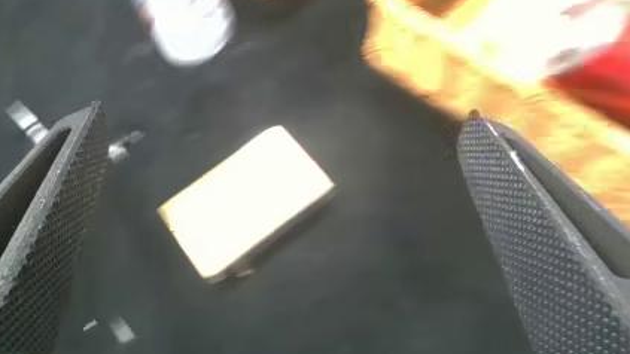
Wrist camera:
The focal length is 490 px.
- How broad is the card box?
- 63mm
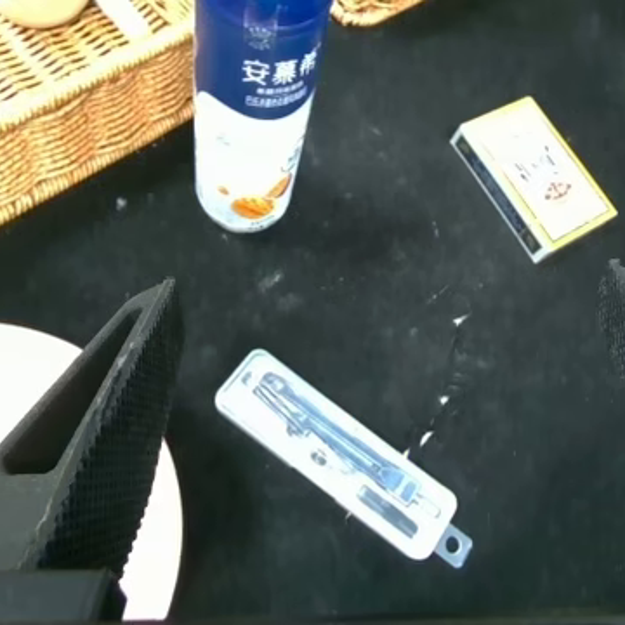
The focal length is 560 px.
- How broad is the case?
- 36mm
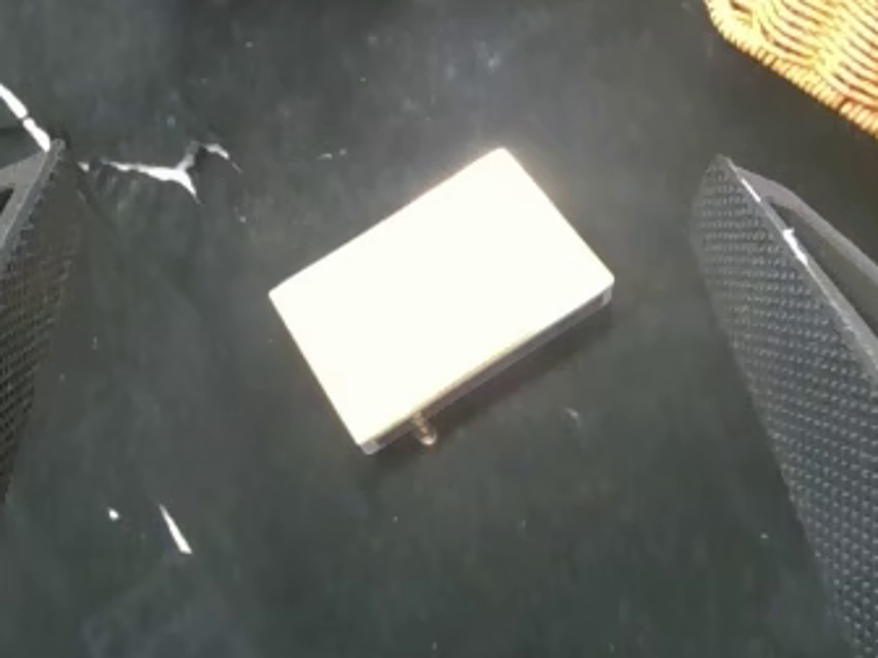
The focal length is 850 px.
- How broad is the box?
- 64mm
